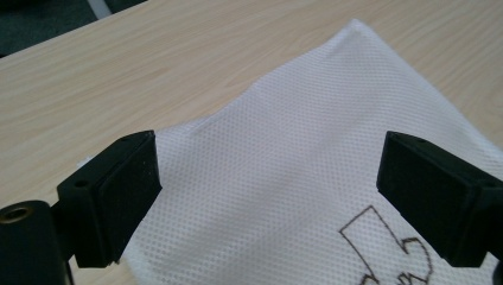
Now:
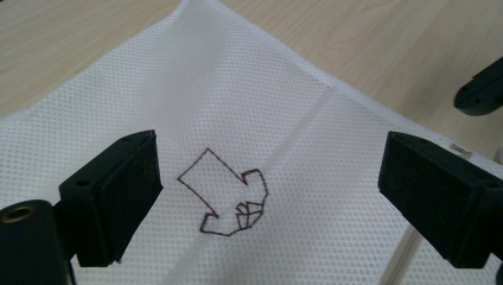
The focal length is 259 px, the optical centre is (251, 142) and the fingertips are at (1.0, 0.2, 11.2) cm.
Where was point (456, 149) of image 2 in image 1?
out of view
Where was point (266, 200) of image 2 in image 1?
[430, 278]
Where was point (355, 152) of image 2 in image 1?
out of view
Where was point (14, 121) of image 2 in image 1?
[185, 134]
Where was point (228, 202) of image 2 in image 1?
[388, 268]
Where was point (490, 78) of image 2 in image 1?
out of view
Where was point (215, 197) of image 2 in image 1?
[375, 260]
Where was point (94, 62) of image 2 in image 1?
[252, 83]
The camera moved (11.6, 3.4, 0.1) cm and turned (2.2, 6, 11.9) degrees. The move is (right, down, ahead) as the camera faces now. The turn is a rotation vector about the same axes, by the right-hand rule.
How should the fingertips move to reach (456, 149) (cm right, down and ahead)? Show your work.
In image 1: out of view, so can't triangulate
Estimated depth: about 21.6 cm
Right of the camera: about 17.3 cm
Down from the camera: about 0.6 cm
Offset = (right, down, depth) - fingertips = (17.3, 0.6, 21.6) - (1.0, 0.2, 11.2) = (16.3, 0.4, 10.4) cm
Would the fingertips close on that exact spot? no
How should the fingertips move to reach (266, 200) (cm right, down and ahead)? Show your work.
In image 1: (430, 278)
Lens distortion: small
With the camera's turn undone = (430, 278) rotated by (-2.2, -6, -11.9) degrees = (419, 246)
Disparity in x = 419 - 266 = 153 px
Pixels from centre = 419 - 251 = 168 px
Depth = (focal length * move right - pixels from centre * move ahead) / disparity = (259 * 11.6 - 168 * 0.1) / 153 = (3004.4 - 16.8) / 153 = 2987.6 / 153 = 19.5 cm
Right of the camera = (x - centre x) * depth / focal length = (266 - 251) * 19.5 / 259 = 1.1 cm
Down from the camera = (y - centre y) * depth / focal length = (200 - 142) * 19.5 / 259 = 4.4 cm
Offset = (right, down, depth) - fingertips = (1.1, 4.4, 19.5) - (1.0, 0.2, 11.2) = (0.1, 4.2, 8.3) cm
Would the fingertips close on that exact spot? no
